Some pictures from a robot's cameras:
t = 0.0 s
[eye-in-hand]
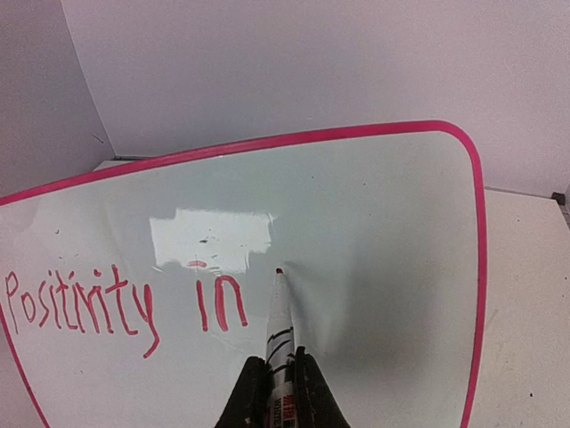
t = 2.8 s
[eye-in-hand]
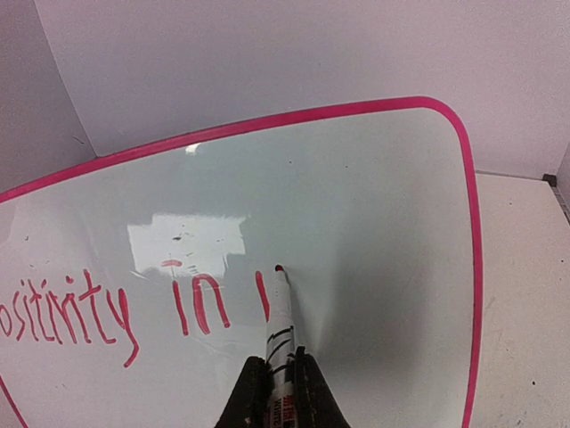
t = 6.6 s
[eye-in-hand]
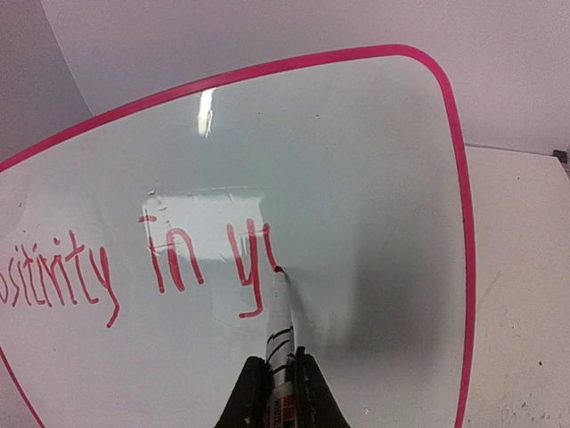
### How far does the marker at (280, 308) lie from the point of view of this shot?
approx. 113 millimeters

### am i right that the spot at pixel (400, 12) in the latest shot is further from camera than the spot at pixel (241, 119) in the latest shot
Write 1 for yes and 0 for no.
1

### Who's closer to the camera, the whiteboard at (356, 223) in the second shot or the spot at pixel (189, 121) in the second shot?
the whiteboard at (356, 223) in the second shot

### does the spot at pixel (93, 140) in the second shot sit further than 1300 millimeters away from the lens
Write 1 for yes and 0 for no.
0

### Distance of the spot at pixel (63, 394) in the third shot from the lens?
approx. 164 millimeters

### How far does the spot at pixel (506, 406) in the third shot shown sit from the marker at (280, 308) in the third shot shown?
approx. 254 millimeters

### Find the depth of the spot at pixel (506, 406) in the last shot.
approx. 184 millimeters

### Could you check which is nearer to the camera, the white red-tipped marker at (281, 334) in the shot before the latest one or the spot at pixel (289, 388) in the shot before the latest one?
the spot at pixel (289, 388) in the shot before the latest one

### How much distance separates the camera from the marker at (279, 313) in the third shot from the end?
approx. 112 millimeters

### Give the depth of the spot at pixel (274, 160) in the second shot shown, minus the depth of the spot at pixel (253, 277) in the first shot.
-21 millimeters

